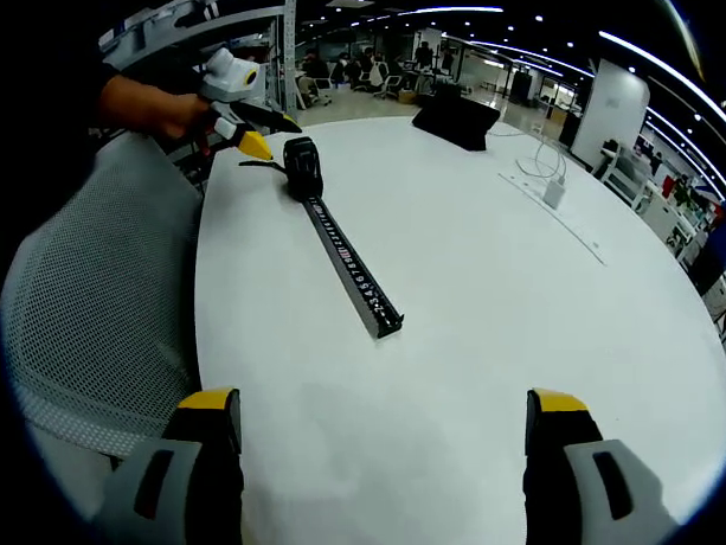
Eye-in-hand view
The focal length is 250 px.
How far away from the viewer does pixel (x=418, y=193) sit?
The depth of pixel (x=418, y=193) is 37.6 cm.
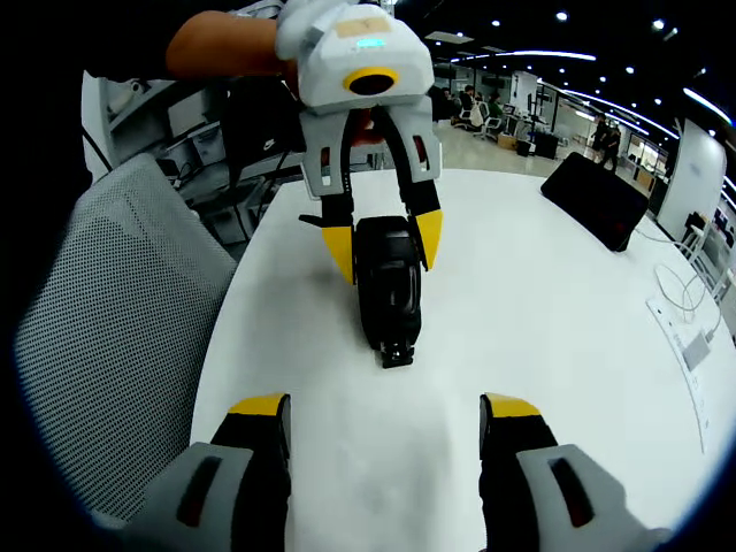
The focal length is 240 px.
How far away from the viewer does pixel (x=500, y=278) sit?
The depth of pixel (x=500, y=278) is 24.1 cm.
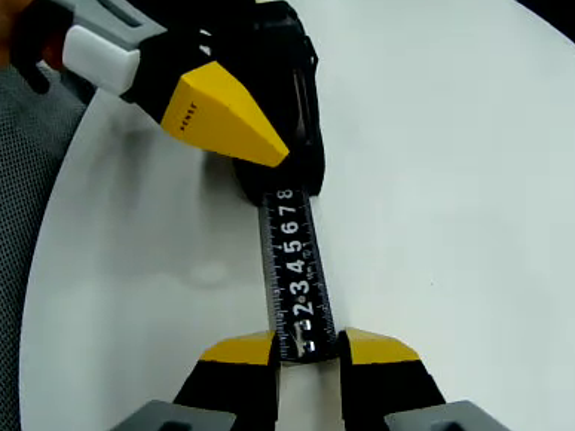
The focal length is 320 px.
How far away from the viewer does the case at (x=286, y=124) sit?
The depth of the case at (x=286, y=124) is 12.7 cm.
